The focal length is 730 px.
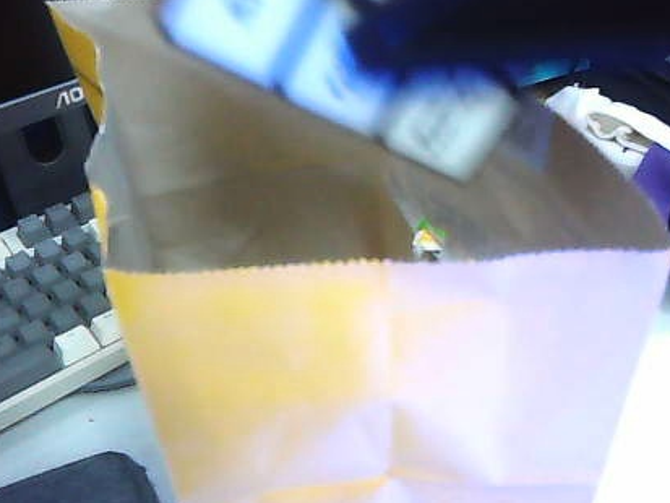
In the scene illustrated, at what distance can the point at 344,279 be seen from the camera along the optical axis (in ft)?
0.41

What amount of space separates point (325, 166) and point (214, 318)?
13.3cm

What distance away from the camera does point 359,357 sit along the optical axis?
0.445 ft

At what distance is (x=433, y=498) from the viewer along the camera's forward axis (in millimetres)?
169

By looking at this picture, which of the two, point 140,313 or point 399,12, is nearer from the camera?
point 399,12

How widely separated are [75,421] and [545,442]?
13.93 inches

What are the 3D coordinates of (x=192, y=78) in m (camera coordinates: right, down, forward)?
(-0.045, -0.055, 0.234)

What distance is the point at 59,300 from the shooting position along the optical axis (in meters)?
0.47

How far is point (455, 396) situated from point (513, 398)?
0.039 ft

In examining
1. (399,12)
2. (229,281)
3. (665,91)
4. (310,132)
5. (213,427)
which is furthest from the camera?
(665,91)

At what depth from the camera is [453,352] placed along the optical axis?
0.14 metres

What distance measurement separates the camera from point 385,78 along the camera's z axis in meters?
0.11

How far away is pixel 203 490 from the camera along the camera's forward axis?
0.531 ft

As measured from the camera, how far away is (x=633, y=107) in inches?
22.74

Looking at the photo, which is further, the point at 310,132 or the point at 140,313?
the point at 310,132

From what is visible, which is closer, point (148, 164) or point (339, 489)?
point (339, 489)

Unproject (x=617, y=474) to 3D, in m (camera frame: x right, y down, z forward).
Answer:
(0.153, 0.121, 0.400)

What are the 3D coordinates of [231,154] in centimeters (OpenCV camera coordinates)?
(-3.6, -3.4, 25.6)

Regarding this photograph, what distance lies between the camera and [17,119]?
1.260 feet

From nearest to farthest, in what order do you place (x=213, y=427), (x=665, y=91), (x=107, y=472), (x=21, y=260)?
(x=213, y=427) → (x=107, y=472) → (x=21, y=260) → (x=665, y=91)

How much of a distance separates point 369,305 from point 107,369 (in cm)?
36.2

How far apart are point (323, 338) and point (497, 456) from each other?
5.3 cm

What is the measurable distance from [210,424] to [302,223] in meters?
0.13
